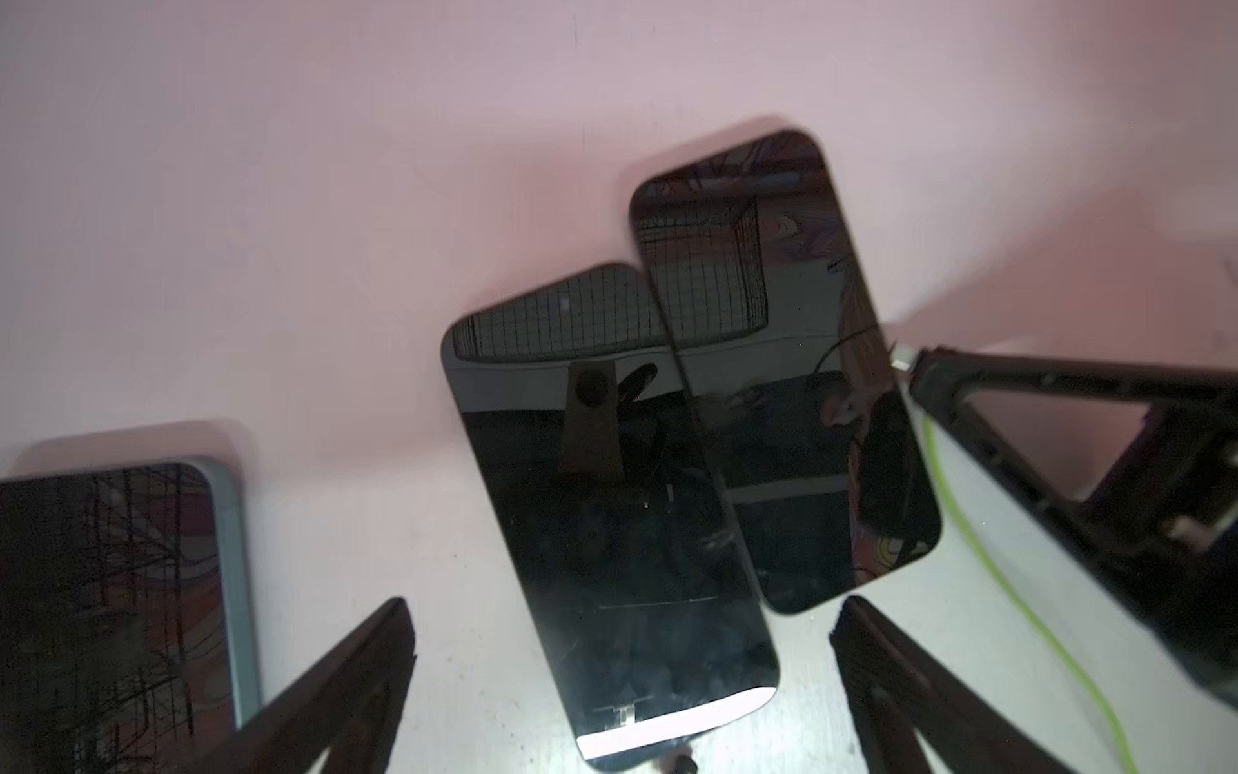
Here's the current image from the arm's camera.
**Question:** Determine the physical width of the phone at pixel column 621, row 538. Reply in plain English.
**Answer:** The span of the phone at pixel column 621, row 538 from edge to edge is 71mm.

